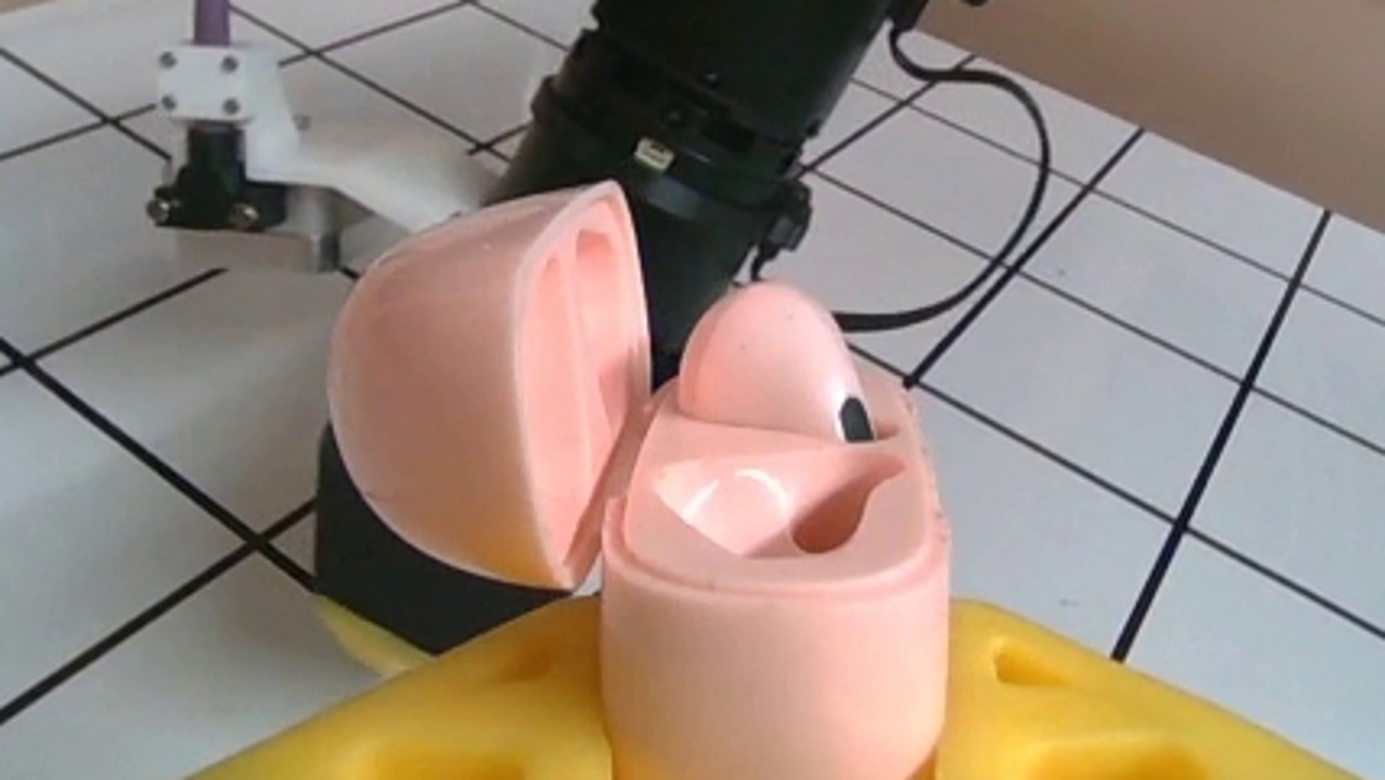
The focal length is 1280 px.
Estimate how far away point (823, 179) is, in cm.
56.1
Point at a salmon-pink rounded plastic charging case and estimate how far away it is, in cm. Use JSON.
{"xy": [758, 516], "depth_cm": 7.8}
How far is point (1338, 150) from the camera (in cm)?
69.3
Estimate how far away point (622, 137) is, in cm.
25.7
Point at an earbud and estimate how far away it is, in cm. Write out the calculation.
Location: (765, 354)
Edges: (686, 344), (856, 369)
Span in pixels = √((856 - 686)² + (369 - 344)²) = 172 px
Physical span ≈ 1.2 cm
Depth = focal length · physical span / span in pixels = 1280 · 1.2 / 172 = 8.9 cm
